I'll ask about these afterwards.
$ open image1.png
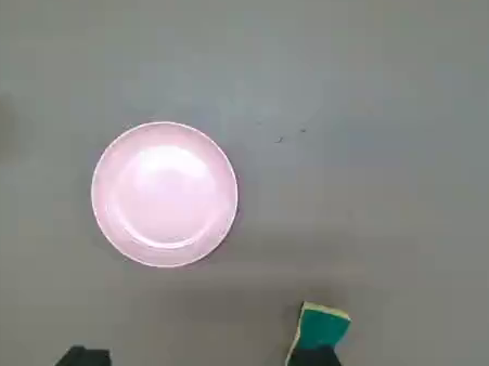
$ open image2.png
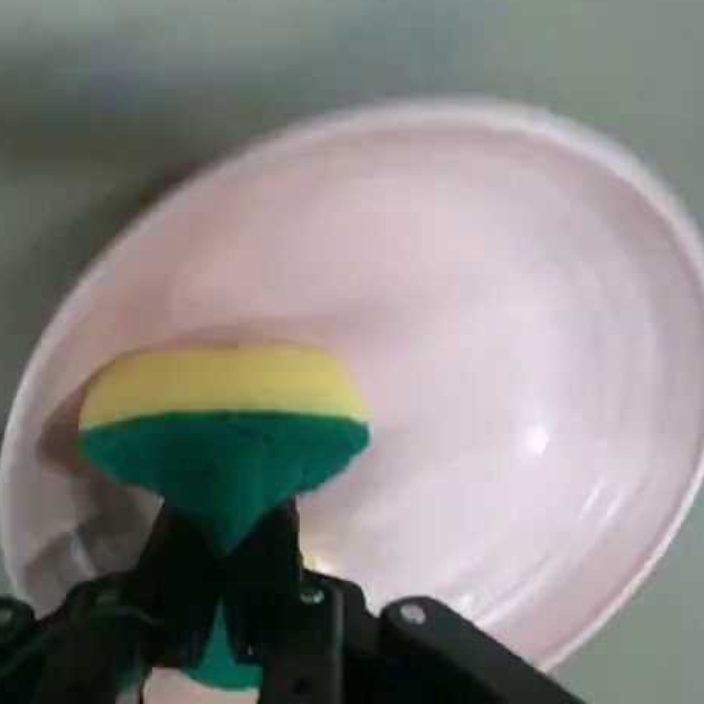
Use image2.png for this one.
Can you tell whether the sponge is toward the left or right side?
left
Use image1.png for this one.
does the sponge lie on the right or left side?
right
